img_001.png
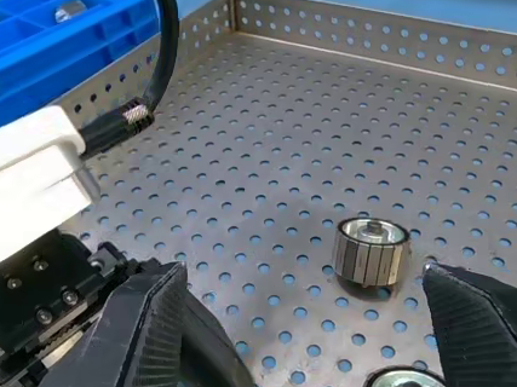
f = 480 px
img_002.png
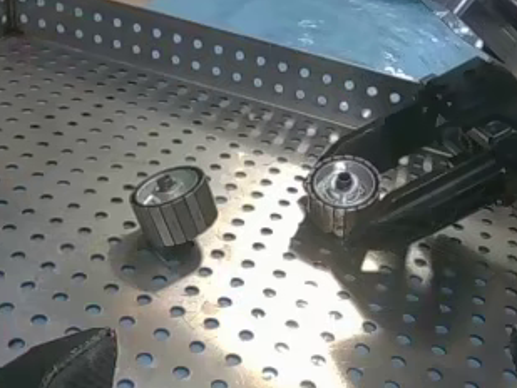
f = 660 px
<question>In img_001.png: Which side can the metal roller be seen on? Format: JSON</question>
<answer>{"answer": "right"}</answer>
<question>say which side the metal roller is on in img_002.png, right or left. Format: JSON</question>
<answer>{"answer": "left"}</answer>
